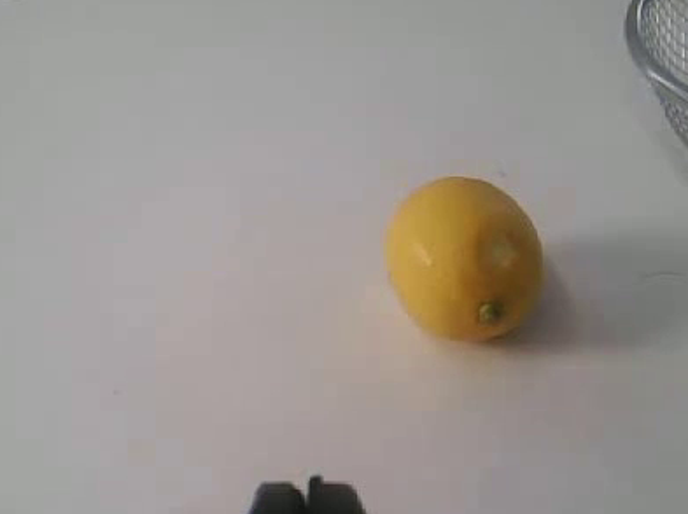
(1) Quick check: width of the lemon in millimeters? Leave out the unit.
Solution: 52
